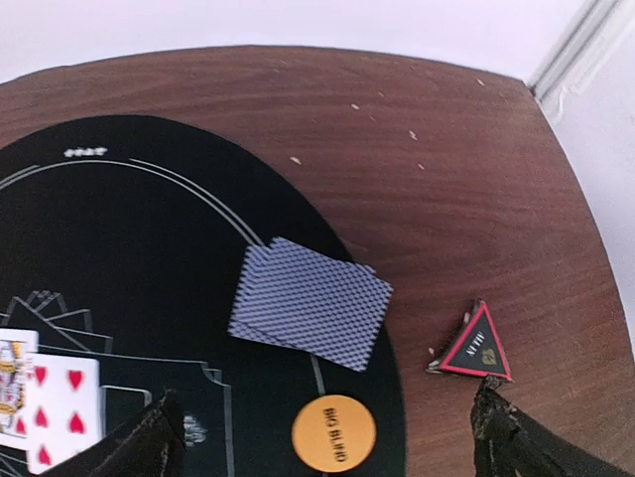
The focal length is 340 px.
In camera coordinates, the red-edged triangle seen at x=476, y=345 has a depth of 20.6 cm.
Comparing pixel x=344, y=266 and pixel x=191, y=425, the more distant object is pixel x=344, y=266.
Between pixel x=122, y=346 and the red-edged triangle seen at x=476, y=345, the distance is 23.2 cm.
